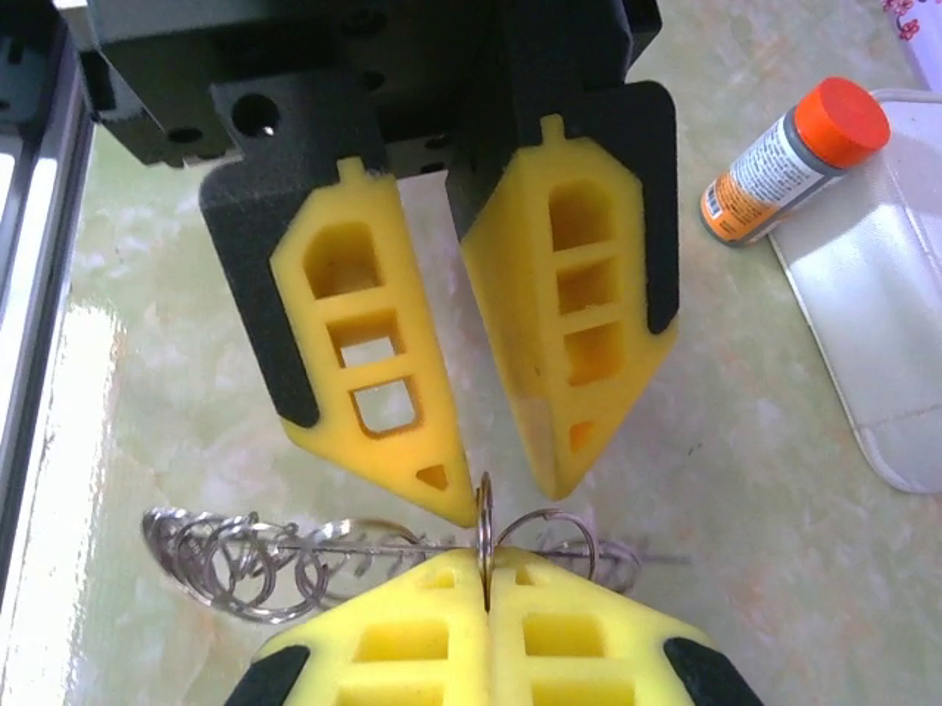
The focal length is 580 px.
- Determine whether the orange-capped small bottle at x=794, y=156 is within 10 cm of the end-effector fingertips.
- nope
